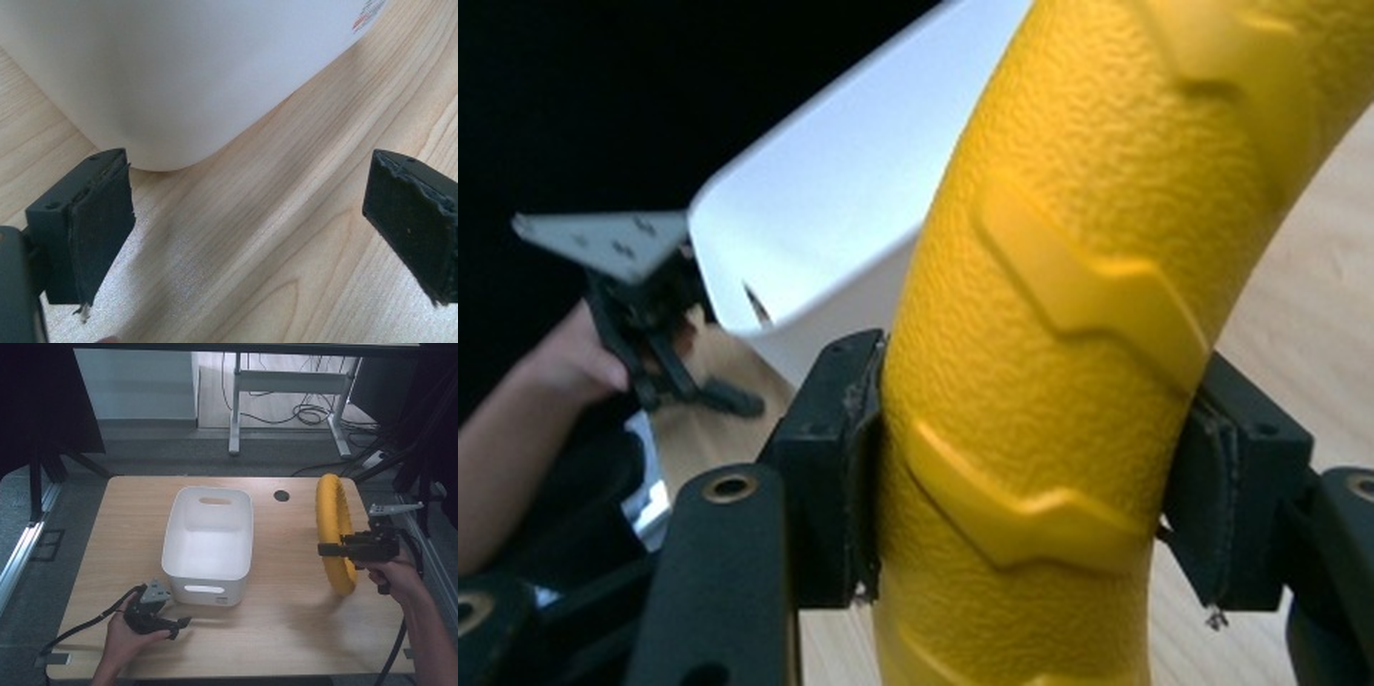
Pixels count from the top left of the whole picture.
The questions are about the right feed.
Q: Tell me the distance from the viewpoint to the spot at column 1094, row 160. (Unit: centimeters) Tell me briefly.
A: The depth is 6.3 centimetres.
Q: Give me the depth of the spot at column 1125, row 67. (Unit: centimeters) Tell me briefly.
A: The spot at column 1125, row 67 sits about 6.1 centimetres away.
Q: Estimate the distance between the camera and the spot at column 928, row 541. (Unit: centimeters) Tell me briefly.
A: 7.9 centimetres from the camera.
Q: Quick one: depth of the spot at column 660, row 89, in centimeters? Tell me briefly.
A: Close to 127.0 centimetres.
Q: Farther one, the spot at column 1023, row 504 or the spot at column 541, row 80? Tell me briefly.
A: It would be the spot at column 541, row 80.
